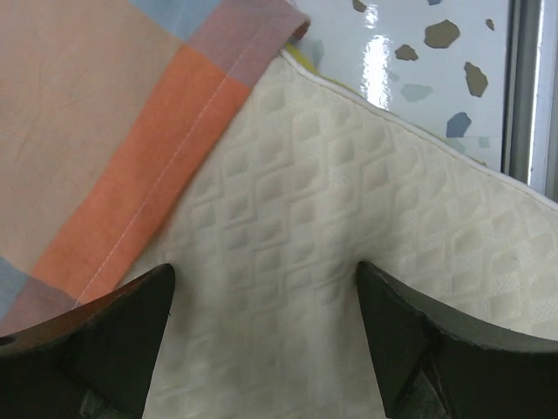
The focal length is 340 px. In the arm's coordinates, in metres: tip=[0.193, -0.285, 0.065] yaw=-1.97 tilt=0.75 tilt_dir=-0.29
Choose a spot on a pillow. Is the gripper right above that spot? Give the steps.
Pillow: pixel (349, 201)
Spot straight below the gripper: (266, 268)
Gap right in the image ≈ 0.036 m
Gap up in the image ≈ 0.030 m
Image right, in the arm's axes = (cos(yaw), sin(yaw)) = (cos(-1.97), sin(-1.97)) = (-0.389, -0.921)
Image up, in the arm's axes = (-sin(yaw), cos(yaw)) = (0.921, -0.389)
Move = gap right × image right + gap up × image up = 0.036 × (-0.389, -0.921) + 0.030 × (0.921, -0.389) = (0.014, -0.045) m
Goal = tip + move = (0.193, -0.285) + (0.014, -0.045) = (0.207, -0.330) m
Distance to move = √(0.014² + (-0.045)²) = 0.047 m
Lined up (within 0.02 m)? 0.047 ≥ 0.02, so no
